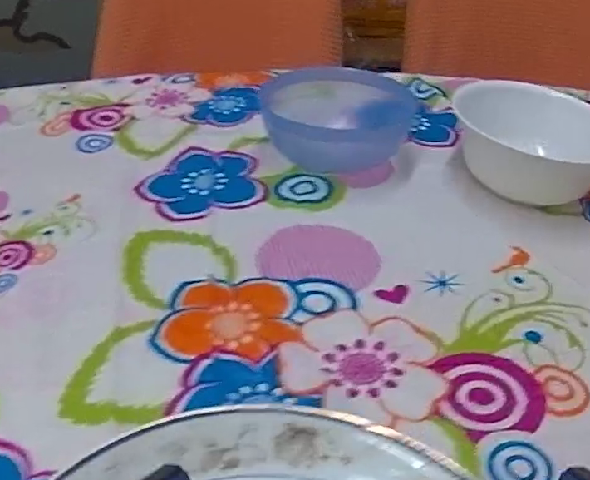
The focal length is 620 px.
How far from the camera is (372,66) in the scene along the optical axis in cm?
114.0

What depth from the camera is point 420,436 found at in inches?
8.88

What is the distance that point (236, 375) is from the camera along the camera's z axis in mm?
251

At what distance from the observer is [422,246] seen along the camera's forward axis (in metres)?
0.324

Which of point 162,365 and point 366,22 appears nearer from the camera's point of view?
point 162,365

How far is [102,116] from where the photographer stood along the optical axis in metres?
0.446

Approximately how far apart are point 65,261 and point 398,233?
179 mm

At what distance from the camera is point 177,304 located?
11.22 inches

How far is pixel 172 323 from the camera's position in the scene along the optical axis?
0.275 m

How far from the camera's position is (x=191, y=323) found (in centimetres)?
27.6

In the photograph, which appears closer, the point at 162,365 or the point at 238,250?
the point at 162,365

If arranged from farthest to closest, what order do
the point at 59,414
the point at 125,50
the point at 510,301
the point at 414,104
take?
1. the point at 125,50
2. the point at 414,104
3. the point at 510,301
4. the point at 59,414

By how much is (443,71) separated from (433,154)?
0.551 metres

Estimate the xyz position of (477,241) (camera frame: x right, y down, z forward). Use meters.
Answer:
(0.099, 0.000, 0.329)

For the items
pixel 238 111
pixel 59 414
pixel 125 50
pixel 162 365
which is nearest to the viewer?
pixel 59 414

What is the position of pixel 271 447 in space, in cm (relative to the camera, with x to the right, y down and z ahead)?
(-0.9, 6.6, 19.0)

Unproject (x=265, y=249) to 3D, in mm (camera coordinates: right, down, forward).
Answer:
(-15, 5, 319)

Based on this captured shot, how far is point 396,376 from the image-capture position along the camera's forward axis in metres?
0.251

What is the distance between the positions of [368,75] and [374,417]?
251 millimetres

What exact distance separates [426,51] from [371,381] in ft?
2.456

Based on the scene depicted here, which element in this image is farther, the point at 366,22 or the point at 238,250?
the point at 366,22

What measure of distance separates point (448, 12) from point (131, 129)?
62.3 cm

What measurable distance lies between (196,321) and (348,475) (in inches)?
4.56
